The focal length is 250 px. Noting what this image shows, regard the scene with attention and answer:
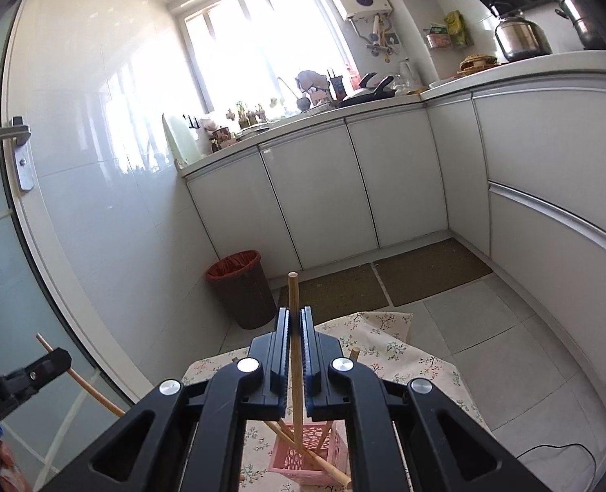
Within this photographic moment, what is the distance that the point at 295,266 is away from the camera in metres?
1.269

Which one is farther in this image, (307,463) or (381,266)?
(381,266)

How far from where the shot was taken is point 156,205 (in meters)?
0.848

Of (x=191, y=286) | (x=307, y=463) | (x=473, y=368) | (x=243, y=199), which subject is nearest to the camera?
(x=307, y=463)

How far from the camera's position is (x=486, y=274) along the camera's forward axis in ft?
2.790

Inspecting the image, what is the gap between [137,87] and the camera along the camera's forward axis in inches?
30.78

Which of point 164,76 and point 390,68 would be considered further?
point 390,68

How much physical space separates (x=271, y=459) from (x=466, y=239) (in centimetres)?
114.6

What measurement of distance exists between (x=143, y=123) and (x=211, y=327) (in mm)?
942

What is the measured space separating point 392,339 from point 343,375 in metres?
0.450

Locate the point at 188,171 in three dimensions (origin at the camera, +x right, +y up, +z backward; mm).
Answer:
(-538, 355, -1065)

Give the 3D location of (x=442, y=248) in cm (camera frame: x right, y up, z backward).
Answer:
(71.6, -0.5, -114.9)

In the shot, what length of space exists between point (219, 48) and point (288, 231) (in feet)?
5.015

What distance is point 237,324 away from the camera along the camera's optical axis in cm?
115.0

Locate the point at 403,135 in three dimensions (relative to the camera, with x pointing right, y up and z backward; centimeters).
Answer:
(45.3, 49.8, -99.2)

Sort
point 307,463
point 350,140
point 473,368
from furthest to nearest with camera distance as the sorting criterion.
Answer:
1. point 350,140
2. point 473,368
3. point 307,463

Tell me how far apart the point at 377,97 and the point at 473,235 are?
768 millimetres

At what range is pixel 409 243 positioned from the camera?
47.59 inches

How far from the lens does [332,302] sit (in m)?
1.082

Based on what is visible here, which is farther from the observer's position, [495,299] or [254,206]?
[254,206]

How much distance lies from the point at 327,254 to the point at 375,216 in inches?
11.65

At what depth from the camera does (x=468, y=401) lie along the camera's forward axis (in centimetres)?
28.4

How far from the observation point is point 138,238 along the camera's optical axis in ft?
2.324
